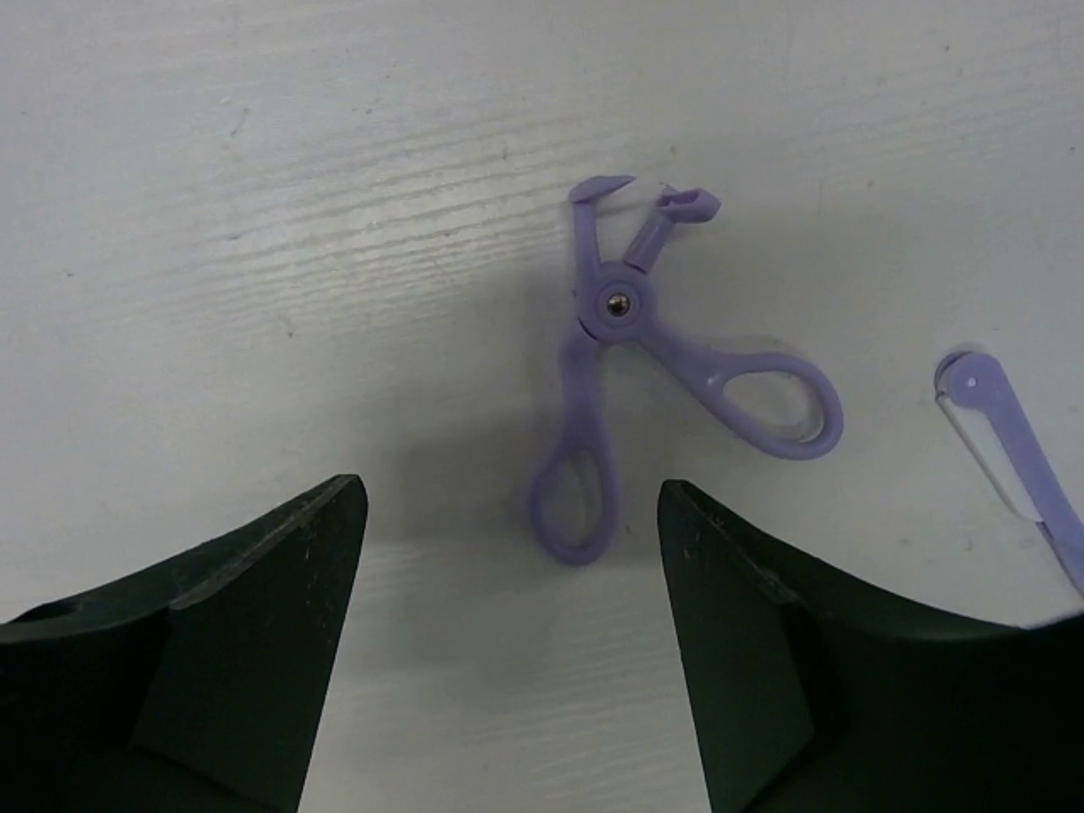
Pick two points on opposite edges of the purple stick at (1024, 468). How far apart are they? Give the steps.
True size ≈ 1.6 cm
Edge pixels: (996, 488), (1045, 455)
Size in pixels = √((1045 - 996)² + (488 - 455)²) = 59 px
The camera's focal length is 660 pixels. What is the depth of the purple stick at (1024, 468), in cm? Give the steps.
Depth = focal length × true size / size in pixels = 660 × 1.6 / 59 = 17.9 cm
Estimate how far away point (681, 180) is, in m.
0.163
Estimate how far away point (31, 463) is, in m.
0.168
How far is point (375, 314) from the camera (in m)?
0.165
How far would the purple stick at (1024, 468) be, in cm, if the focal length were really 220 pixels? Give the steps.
Depth = focal length × true size / size in pixels = 220 × 1.6 / 59 = 6.0 cm
